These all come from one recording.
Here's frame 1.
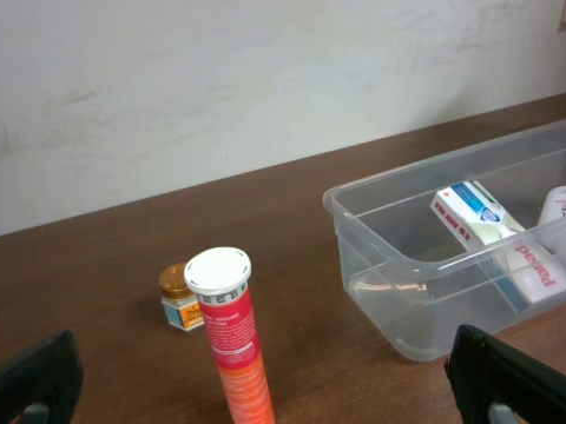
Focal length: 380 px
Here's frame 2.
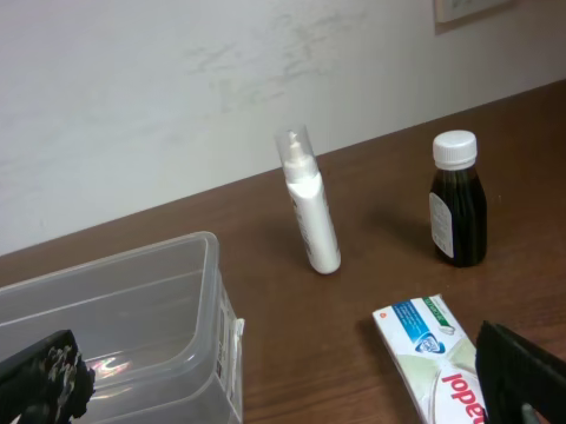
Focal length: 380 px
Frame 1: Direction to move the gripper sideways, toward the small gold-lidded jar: left.
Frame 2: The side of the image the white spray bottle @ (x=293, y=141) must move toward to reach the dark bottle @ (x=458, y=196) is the right.
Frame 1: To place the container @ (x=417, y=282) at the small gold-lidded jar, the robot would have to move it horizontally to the left in the image.
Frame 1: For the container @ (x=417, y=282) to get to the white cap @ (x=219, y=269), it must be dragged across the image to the left.
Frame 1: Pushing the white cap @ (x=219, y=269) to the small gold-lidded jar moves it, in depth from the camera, farther
